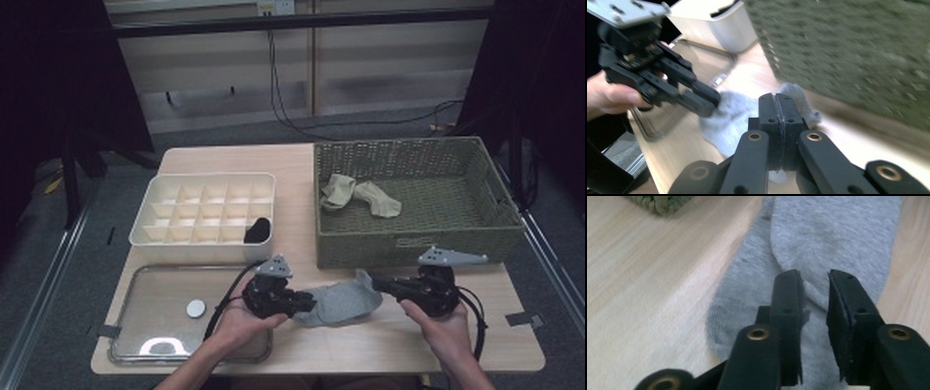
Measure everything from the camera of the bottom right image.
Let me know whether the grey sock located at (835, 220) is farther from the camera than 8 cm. yep
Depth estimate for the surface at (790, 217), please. The camera sees the surface at (790, 217) at a depth of 15.4 cm.
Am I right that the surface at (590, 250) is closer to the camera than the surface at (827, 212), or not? yep
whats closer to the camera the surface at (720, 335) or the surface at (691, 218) Checking the surface at (720, 335) against the surface at (691, 218), the one with less depth is the surface at (720, 335).
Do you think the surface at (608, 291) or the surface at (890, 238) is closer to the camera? Weighing the surface at (608, 291) against the surface at (890, 238) for camera distance, the nearer is the surface at (608, 291).
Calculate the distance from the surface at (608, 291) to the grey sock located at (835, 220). From the surface at (608, 291) to the grey sock located at (835, 220) it is 12.6 cm.
